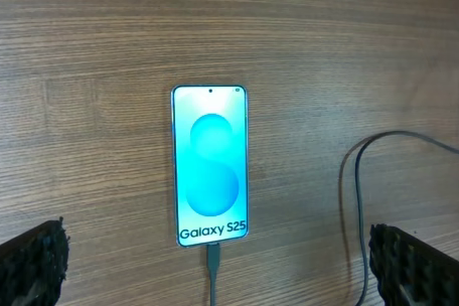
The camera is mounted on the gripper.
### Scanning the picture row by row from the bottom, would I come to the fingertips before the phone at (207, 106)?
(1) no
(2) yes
(2) yes

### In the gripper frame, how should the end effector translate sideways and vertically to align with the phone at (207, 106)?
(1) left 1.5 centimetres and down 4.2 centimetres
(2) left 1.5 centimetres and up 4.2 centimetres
(1) left 1.5 centimetres and down 4.2 centimetres

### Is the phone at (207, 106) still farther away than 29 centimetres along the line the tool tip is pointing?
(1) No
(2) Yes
(1) No

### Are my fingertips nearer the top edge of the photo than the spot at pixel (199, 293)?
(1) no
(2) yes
(2) yes

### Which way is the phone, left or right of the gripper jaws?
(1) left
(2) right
(1) left

